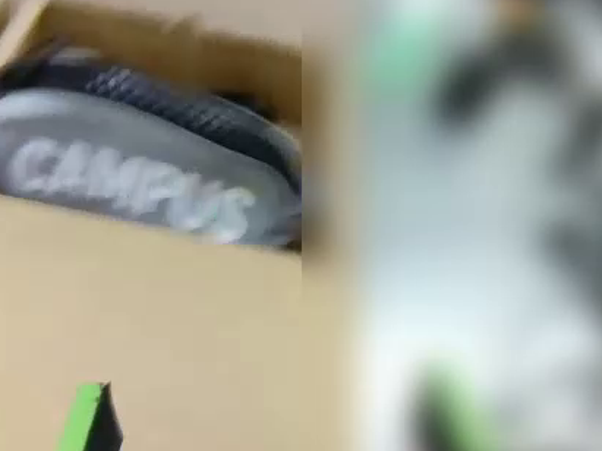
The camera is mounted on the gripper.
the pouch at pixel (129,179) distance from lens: 30.8 cm
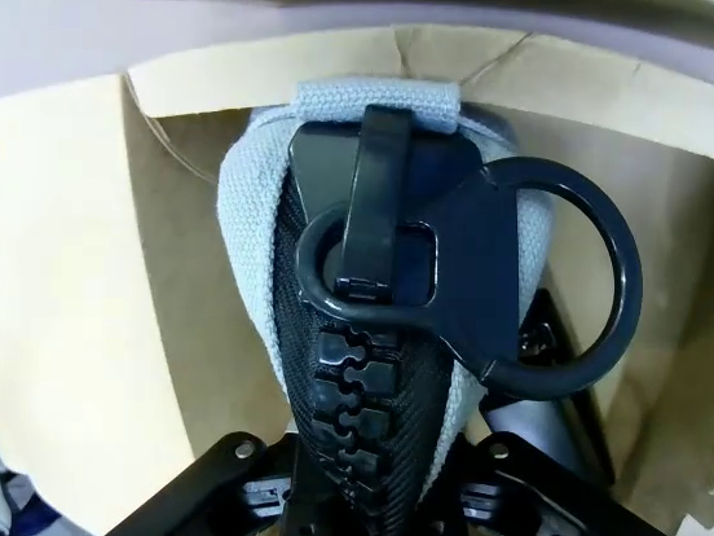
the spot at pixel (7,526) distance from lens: 150.9 cm
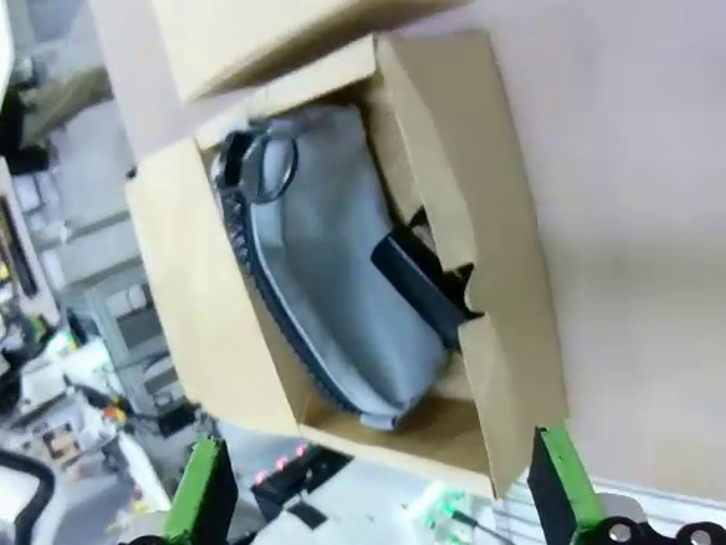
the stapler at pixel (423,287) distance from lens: 31.2 cm
